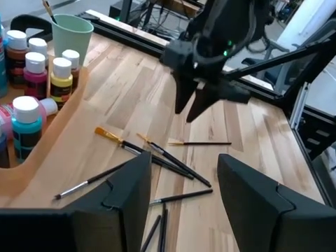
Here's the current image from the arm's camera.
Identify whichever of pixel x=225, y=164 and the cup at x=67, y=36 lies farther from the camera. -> The cup at x=67, y=36 sits farther back.
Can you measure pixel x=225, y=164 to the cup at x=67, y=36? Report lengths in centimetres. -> Approximately 45.4 cm.
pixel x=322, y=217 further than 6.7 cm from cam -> no
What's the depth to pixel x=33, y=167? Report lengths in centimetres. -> I'd estimate 28.9 cm.
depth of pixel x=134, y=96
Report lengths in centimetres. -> Maybe 53.2 cm.
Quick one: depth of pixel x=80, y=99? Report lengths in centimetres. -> I'd estimate 43.2 cm.
